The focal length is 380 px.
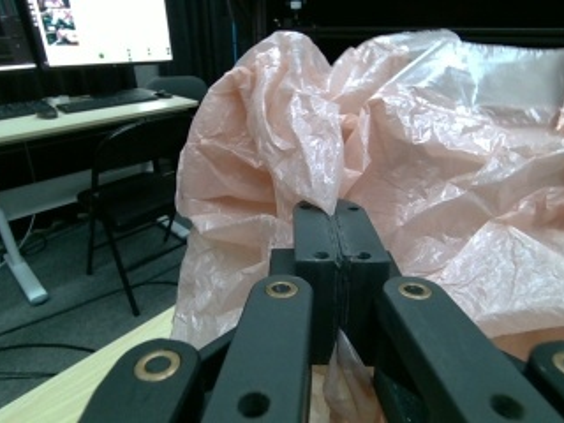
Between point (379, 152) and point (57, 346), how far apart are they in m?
1.663

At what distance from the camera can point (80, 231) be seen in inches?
87.43

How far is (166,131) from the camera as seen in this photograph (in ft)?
4.807

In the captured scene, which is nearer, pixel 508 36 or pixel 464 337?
pixel 464 337

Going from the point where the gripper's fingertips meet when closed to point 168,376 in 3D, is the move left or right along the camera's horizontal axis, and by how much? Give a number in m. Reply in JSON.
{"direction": "left", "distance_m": 0.030}

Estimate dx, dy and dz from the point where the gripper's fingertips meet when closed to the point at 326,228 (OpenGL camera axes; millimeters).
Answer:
(-2, 3, 16)

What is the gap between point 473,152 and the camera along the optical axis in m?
0.145

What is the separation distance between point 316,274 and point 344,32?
5.035ft

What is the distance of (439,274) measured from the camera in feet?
0.394

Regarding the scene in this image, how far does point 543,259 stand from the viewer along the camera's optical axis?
0.377ft

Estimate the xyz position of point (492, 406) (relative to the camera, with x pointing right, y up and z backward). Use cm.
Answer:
(2.8, -2.6, -4.9)

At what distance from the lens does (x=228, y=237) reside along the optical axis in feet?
0.529

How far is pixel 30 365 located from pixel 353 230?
1670 mm

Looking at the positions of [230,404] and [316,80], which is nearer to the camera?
[230,404]

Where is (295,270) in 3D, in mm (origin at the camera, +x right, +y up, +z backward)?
(3, -13, -85)

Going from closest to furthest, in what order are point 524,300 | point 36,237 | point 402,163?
point 524,300
point 402,163
point 36,237

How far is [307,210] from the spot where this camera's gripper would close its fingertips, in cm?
1.0

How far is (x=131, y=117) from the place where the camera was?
1682 millimetres

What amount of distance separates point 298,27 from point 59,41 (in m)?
1.119

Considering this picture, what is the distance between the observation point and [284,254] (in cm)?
9.4

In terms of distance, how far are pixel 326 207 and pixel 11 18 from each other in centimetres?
216.4

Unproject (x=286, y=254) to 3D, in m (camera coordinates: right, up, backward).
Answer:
(0.001, -0.011, -0.094)

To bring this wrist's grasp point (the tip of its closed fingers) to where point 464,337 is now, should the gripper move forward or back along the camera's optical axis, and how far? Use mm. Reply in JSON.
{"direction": "back", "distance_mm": 53}

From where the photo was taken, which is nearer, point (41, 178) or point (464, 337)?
point (464, 337)

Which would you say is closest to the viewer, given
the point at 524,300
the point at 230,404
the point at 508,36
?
the point at 230,404

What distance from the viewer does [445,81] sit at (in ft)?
0.552

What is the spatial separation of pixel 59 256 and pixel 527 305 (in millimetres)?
2268
